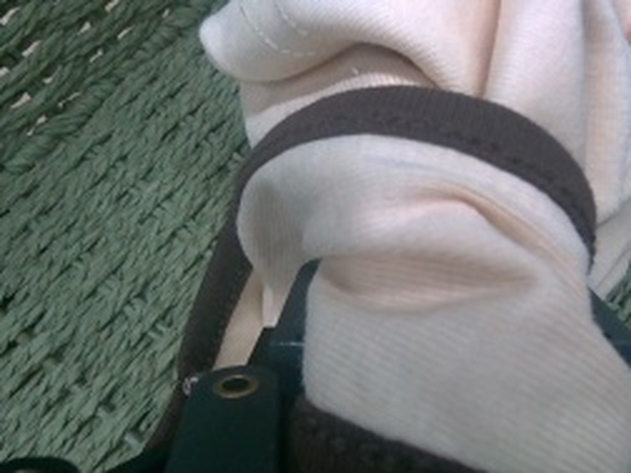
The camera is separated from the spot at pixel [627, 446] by 2.2 inches.
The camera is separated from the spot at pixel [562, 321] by 2.3 inches.
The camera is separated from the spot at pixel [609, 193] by 3.5 inches.
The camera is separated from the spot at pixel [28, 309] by 5.9 inches.
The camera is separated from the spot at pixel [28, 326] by 5.8 inches.
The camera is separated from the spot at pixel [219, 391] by 2.9 inches.
